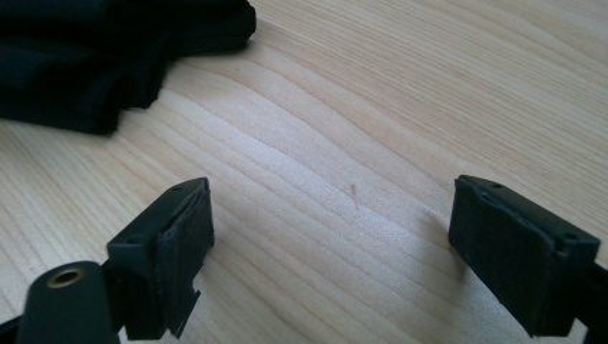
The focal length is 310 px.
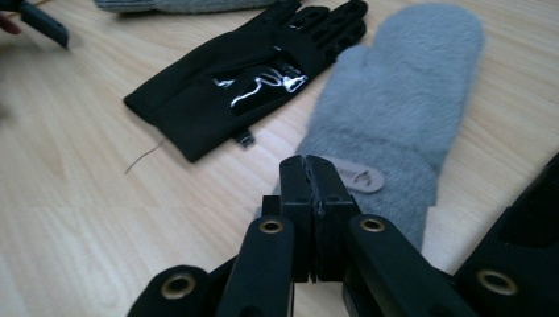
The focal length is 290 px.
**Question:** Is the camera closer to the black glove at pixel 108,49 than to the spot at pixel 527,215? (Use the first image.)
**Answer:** No

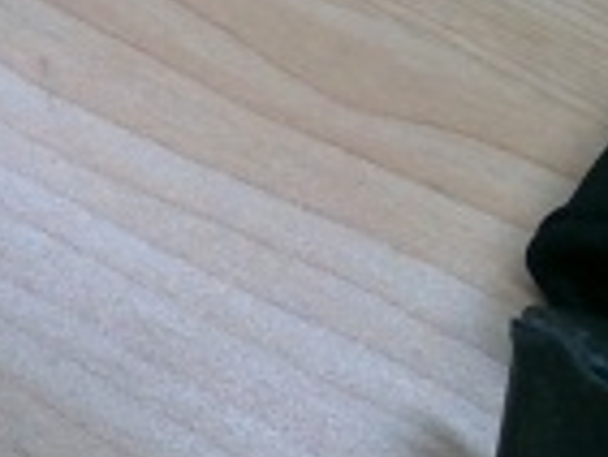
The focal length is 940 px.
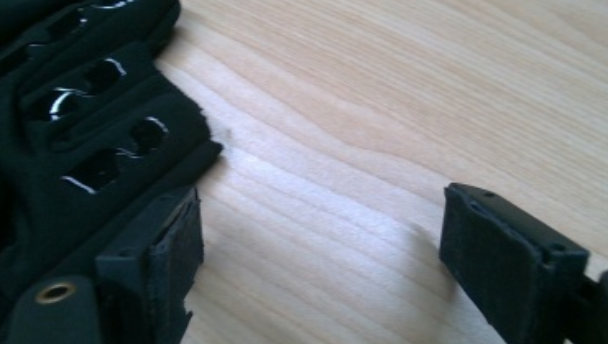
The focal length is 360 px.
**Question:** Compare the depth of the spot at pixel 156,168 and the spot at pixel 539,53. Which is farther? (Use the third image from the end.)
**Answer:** It would be the spot at pixel 539,53.

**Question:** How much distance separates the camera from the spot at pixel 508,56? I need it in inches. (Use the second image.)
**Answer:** It's roughly 9.4 inches from the lens.

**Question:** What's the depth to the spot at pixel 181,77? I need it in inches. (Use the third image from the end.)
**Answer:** The camera is 8.9 inches from the spot at pixel 181,77.

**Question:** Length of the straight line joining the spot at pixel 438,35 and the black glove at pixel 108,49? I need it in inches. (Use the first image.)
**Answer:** Somewhere around 5.9 inches.

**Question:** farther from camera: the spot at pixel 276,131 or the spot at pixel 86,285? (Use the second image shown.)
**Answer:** The spot at pixel 276,131, by depth.

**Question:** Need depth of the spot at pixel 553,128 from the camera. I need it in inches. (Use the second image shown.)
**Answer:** 7.8 inches, roughly.

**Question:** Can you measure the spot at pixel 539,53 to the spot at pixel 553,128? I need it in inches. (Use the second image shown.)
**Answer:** About 3.3 inches, straight-line.

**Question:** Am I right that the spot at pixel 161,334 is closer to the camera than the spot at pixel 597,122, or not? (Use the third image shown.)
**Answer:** Yes

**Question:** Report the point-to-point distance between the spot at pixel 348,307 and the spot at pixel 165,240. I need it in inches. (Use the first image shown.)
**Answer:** About 2.3 inches.

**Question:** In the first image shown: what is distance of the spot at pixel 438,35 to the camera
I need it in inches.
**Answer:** Approximately 6.0 inches.

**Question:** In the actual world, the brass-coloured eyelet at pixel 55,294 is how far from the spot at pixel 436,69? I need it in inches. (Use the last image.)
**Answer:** About 5.6 inches.

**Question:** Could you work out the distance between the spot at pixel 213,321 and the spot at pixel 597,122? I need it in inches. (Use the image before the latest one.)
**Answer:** Around 2.5 inches, point to point.

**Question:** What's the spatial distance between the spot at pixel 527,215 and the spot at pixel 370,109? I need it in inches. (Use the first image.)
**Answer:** Looks like 3.0 inches.

